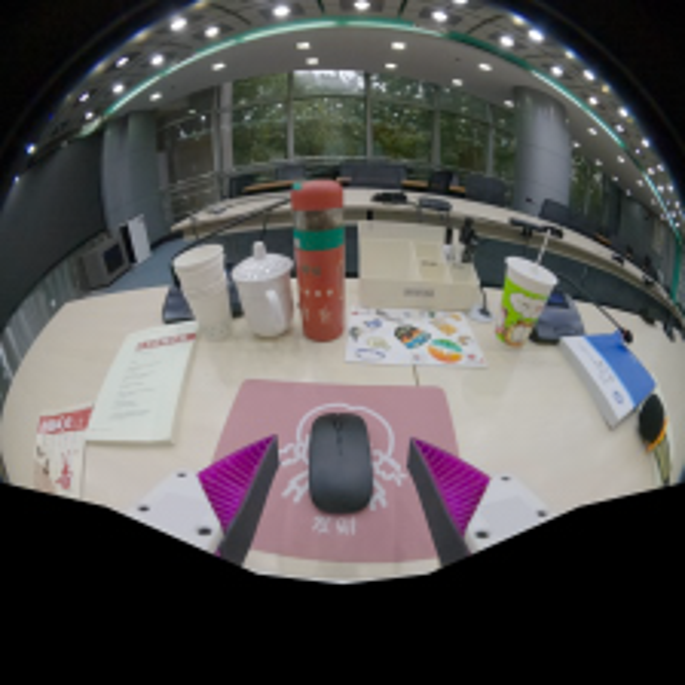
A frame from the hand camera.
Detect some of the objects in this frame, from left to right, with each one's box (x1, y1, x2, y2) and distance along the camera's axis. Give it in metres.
1. white paper booklet: [86, 321, 199, 443]; 0.291 m
2. white paper cup stack: [174, 245, 232, 342]; 0.325 m
3. pink mouse pad: [214, 379, 456, 563]; 0.192 m
4. white lidded mug: [232, 242, 294, 336]; 0.334 m
5. red thermos bottle: [291, 180, 346, 342]; 0.283 m
6. black computer mouse: [309, 413, 373, 514]; 0.212 m
7. sticker sheet: [346, 309, 486, 367]; 0.413 m
8. beige storage box: [358, 220, 483, 312]; 0.467 m
9. green paper cup: [495, 257, 557, 349]; 0.302 m

